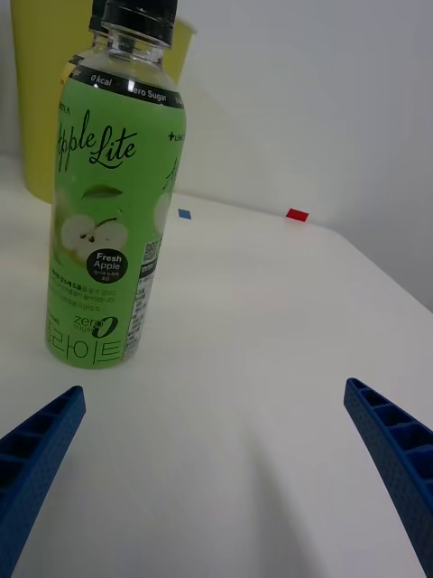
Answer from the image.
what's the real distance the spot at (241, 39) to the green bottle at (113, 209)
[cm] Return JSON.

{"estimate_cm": 47.7}

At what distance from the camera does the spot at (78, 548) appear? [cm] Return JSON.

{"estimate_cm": 14.8}

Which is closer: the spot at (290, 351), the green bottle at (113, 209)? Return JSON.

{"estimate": "green bottle at (113, 209)"}

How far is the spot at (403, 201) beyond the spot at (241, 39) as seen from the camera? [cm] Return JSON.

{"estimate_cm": 20.6}

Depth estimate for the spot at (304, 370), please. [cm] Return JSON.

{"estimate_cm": 29.7}

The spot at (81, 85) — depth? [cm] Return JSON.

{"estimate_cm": 15.3}

